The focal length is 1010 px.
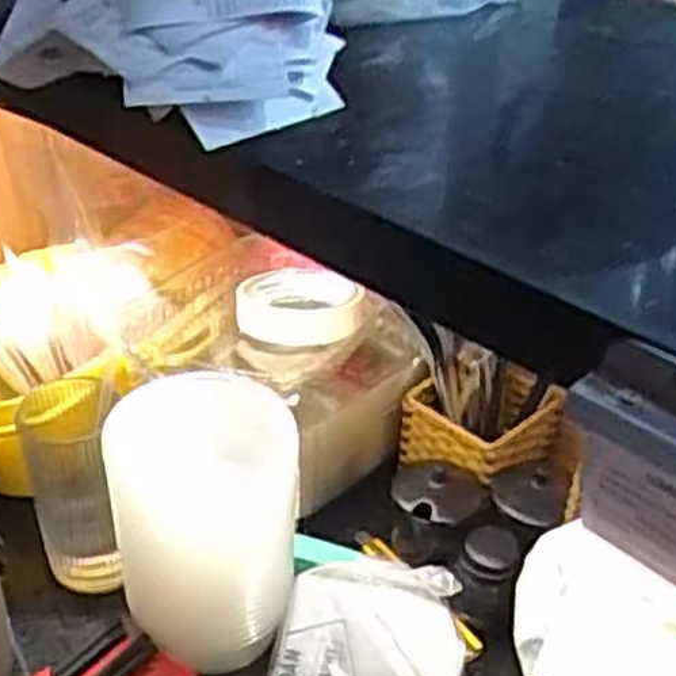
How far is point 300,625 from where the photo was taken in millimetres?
614

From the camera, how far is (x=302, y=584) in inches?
24.39

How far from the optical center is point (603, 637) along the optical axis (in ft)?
1.921

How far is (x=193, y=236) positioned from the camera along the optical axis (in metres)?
0.775

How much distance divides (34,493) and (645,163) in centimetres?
49.3

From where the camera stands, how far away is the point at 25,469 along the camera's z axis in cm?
71.9

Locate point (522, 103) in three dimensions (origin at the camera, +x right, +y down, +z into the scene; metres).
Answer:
(0.114, -0.146, 0.679)

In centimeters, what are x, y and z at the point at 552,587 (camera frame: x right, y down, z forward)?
(12.8, 15.0, 61.3)

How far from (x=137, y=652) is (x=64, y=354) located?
9.24 inches

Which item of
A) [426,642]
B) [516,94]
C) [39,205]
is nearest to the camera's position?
[426,642]

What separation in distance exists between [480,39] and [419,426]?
0.252 meters

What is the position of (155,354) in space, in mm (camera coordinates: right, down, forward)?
(-126, 11, 692)

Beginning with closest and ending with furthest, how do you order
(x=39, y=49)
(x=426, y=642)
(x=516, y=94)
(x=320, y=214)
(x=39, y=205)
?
(x=320, y=214)
(x=39, y=49)
(x=426, y=642)
(x=516, y=94)
(x=39, y=205)

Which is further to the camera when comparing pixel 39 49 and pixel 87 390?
pixel 87 390

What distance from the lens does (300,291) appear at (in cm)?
73.3

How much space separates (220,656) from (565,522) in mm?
231

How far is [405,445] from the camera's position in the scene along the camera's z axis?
2.402 ft

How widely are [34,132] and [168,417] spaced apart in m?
0.297

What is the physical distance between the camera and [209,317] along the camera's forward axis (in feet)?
2.382

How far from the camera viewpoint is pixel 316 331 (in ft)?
2.311

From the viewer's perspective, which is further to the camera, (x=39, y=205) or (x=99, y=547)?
(x=39, y=205)

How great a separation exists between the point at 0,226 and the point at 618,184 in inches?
19.57

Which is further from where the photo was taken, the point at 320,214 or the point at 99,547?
the point at 99,547
